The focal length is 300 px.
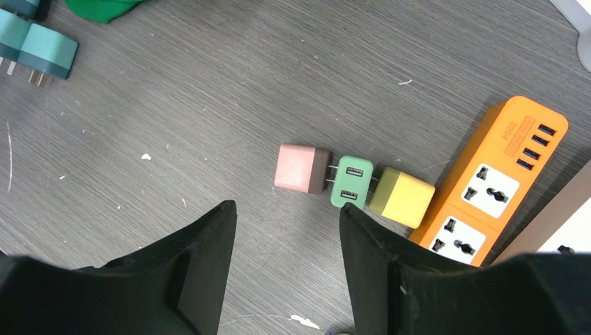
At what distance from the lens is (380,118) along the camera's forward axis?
11.11 inches

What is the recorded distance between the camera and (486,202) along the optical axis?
0.239 meters

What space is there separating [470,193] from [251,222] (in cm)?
19.5

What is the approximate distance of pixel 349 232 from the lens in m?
0.122

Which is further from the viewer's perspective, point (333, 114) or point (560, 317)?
point (333, 114)

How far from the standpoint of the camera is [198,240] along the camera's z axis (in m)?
0.093

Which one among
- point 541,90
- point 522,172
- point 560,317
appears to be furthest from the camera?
point 541,90

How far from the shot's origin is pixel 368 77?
285 mm

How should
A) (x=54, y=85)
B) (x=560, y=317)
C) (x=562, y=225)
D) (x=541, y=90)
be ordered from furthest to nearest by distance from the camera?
(x=54, y=85) → (x=541, y=90) → (x=562, y=225) → (x=560, y=317)

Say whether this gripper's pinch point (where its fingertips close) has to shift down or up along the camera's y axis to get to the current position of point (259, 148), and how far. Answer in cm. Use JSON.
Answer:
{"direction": "up", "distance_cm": 4.1}

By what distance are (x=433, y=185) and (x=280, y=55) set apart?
7.54 inches

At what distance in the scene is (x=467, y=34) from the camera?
271 mm

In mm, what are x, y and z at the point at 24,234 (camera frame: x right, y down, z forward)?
(-307, 73, 342)

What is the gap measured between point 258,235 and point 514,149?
233 millimetres

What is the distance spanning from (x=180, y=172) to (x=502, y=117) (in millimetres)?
296

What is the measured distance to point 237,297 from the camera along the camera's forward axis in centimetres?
30.1

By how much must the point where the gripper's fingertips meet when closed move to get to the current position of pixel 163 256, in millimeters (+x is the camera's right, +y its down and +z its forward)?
(-31, 4, -70)

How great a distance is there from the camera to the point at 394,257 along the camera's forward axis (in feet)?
0.255

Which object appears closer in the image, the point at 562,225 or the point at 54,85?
the point at 562,225

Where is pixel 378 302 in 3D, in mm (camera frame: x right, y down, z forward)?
(24, 36, 82)

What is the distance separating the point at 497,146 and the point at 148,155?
32.6 cm

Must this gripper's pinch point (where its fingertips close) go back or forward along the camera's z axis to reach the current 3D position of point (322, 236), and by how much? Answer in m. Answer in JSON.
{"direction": "forward", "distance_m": 0.139}

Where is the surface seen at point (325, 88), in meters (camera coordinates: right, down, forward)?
(0.032, -0.080, 0.291)

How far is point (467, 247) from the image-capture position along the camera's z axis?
0.240 m

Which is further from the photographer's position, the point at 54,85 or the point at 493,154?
the point at 54,85

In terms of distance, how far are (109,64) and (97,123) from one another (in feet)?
0.215

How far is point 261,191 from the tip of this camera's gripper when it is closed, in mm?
152
